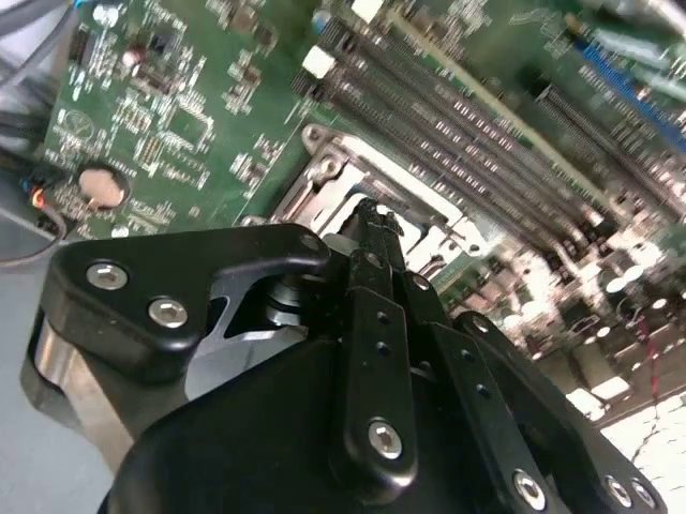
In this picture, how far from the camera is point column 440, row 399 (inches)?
3.3
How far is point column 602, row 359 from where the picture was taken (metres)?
0.225
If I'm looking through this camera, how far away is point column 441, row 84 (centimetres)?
16.0
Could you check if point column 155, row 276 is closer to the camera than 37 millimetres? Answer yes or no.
No
